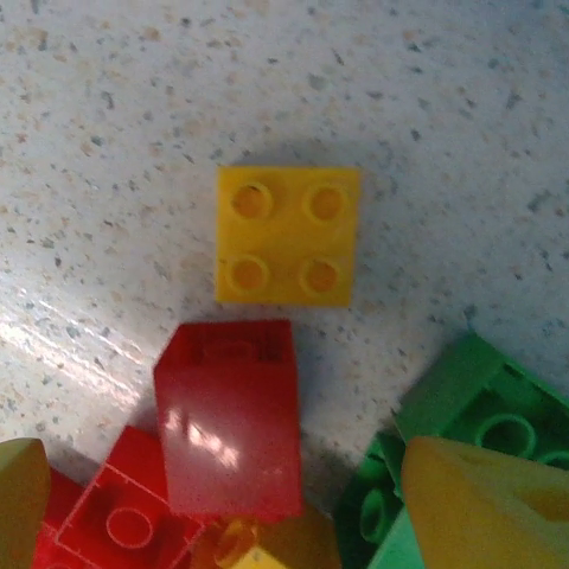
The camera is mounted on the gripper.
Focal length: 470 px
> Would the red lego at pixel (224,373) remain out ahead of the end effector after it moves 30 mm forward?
no
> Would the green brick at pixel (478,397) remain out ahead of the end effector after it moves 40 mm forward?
no
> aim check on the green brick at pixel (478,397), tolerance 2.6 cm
no
